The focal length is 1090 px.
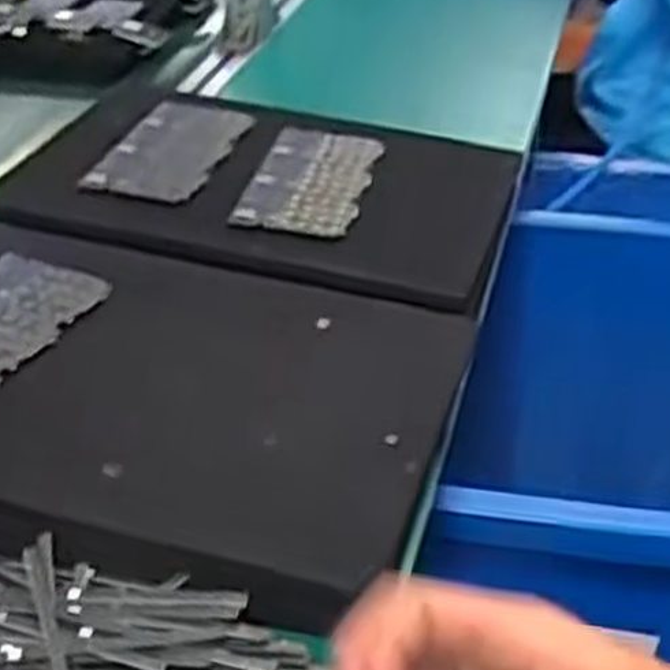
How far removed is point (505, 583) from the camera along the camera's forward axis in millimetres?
730

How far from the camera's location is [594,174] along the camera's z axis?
129.8 centimetres

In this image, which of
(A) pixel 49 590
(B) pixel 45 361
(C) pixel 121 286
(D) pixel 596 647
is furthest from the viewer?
(C) pixel 121 286

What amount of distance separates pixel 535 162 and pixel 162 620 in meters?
0.943

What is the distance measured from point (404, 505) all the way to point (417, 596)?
0.171 m

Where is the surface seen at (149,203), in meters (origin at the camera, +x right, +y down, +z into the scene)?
(-0.120, -0.083, 0.721)

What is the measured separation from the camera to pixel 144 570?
0.486 metres

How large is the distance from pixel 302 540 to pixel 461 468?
61.4cm

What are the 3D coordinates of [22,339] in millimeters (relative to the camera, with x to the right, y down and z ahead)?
(-169, 4, 591)

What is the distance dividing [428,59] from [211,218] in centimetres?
80.8

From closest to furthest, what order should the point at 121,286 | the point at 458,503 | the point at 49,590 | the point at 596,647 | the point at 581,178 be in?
the point at 596,647 → the point at 49,590 → the point at 121,286 → the point at 458,503 → the point at 581,178

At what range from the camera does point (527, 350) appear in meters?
1.065

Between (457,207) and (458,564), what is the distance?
0.912 ft

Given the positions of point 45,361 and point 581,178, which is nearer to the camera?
point 45,361

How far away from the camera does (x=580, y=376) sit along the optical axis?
3.501 ft

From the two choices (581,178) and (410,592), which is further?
(581,178)

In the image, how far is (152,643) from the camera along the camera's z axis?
436 millimetres

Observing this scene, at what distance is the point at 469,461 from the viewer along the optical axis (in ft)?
3.570

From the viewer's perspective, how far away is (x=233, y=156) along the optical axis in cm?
78.7

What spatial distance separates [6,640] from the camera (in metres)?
0.436

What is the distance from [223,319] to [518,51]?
993 millimetres

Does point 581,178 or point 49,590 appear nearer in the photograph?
point 49,590

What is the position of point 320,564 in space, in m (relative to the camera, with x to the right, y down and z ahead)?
(-0.006, 0.101, 0.470)
